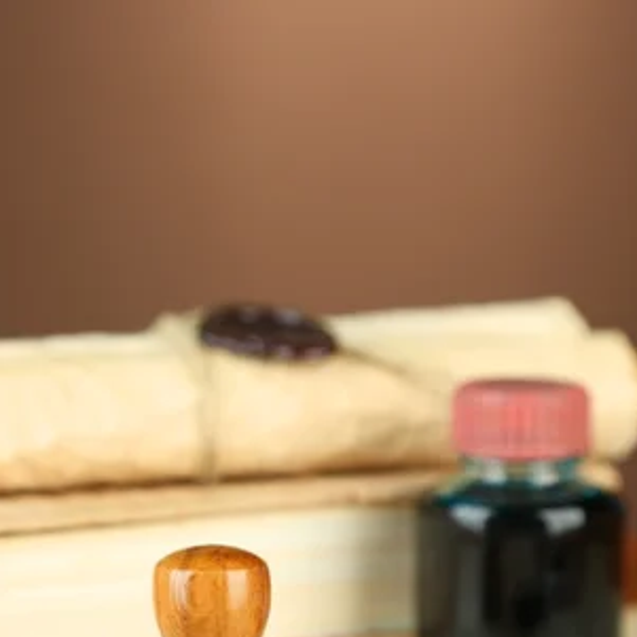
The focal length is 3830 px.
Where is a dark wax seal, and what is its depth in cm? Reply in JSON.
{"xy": [265, 333], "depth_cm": 92.6}
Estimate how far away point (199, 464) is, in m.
0.911
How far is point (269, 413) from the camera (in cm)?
91.4
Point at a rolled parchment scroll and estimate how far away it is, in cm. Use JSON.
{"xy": [123, 409], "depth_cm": 89.9}
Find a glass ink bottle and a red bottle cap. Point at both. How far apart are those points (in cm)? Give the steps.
Glass ink bottle: pixel (519, 542), depth: about 86.7 cm
Red bottle cap: pixel (521, 420), depth: about 87.3 cm
Gap in the image plane: about 2.8 cm
Depth gap = 87.3 - 86.7 = 0.6 cm
Total distance = sqrt(gap in the image plane^2 + depth gap^2) = sqrt(2.8^2 + 0.6^2) = 2.9 cm
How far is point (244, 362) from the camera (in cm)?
91.9
